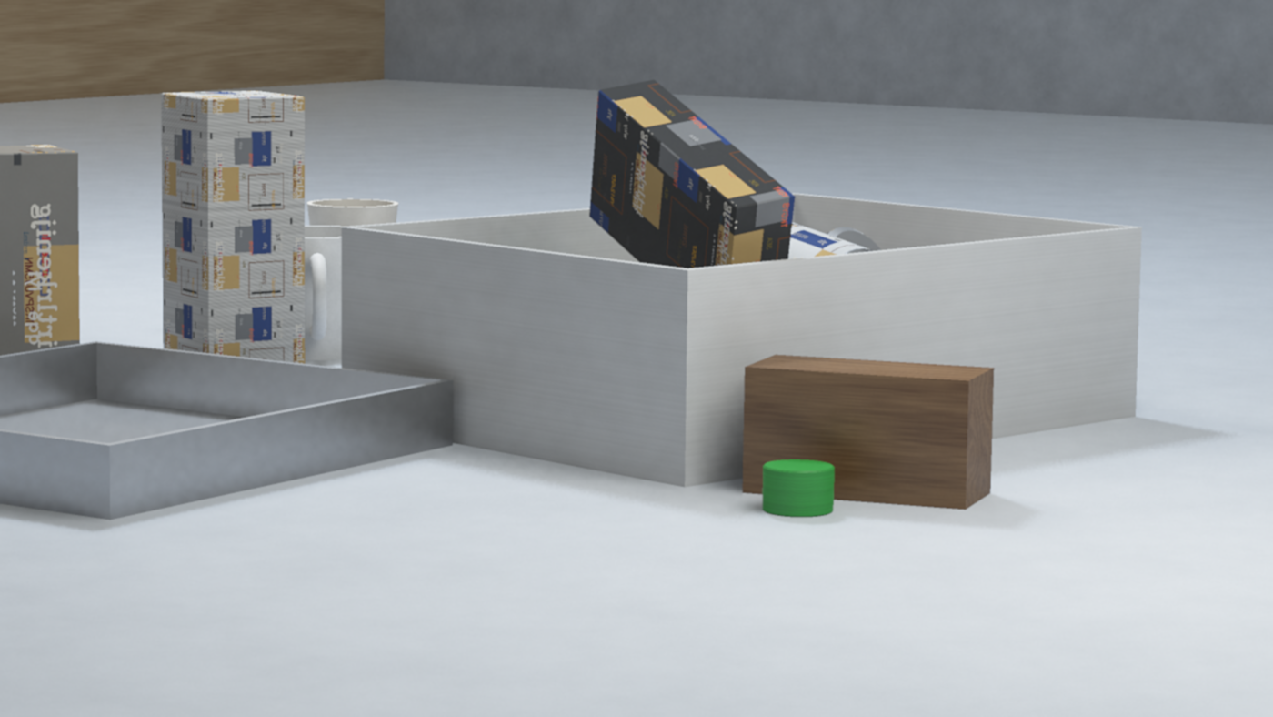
- Would you say the block near (x=874, y=427) sits under 3.3 ft away from the camera? True or false?
- False.
- Would you say the surface at (x=19, y=402) sits under 5 ft away from the camera? True or false?
- False.
- Would you say the box near (x=234, y=224) sits under 20 ft away from the camera? True or false?
- True.
